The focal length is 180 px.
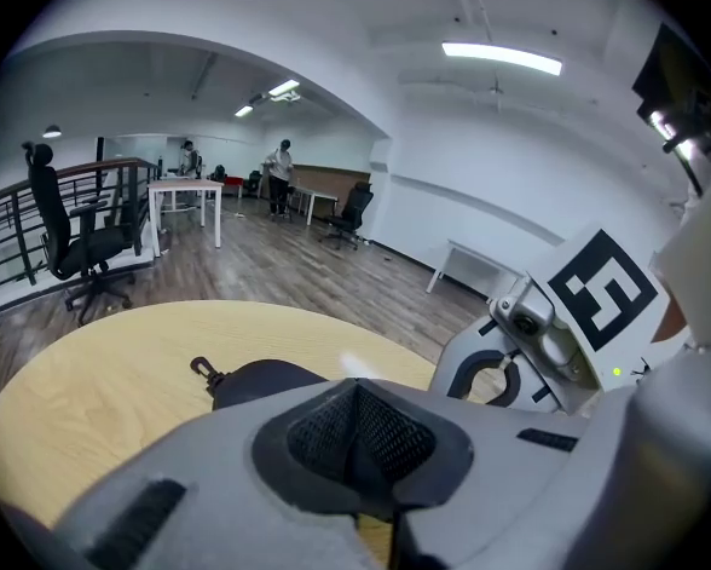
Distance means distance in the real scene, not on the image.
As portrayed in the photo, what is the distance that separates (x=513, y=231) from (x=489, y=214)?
478 millimetres

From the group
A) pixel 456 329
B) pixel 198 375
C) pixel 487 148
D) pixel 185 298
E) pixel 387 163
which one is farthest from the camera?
pixel 387 163

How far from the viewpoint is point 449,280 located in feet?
10.58

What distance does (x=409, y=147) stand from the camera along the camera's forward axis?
2.88 metres

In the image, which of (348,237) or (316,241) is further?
(348,237)

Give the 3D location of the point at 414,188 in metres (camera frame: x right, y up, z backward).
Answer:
(1.107, 1.839, -3.158)

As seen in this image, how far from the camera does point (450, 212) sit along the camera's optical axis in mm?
2879

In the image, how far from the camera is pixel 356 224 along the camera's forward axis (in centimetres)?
299.7

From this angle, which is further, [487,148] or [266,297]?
[487,148]

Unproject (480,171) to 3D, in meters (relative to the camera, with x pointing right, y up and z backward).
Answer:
(1.995, 1.833, -2.326)

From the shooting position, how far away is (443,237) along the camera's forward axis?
3.07 meters

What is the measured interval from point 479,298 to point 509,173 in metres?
2.14

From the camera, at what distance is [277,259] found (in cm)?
203.6

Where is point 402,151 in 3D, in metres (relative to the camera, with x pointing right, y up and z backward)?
(0.881, 2.536, -2.993)

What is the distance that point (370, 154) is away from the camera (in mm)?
3190

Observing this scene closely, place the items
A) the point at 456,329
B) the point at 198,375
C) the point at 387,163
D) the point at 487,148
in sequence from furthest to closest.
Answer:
the point at 387,163
the point at 487,148
the point at 456,329
the point at 198,375

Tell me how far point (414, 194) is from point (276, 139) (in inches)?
206.24

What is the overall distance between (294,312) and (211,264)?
6.177ft

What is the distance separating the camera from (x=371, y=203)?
3636mm

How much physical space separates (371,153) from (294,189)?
6.440ft

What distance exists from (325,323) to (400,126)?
13.659 feet

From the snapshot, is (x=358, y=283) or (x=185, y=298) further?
(x=358, y=283)

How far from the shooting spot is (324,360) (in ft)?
0.64
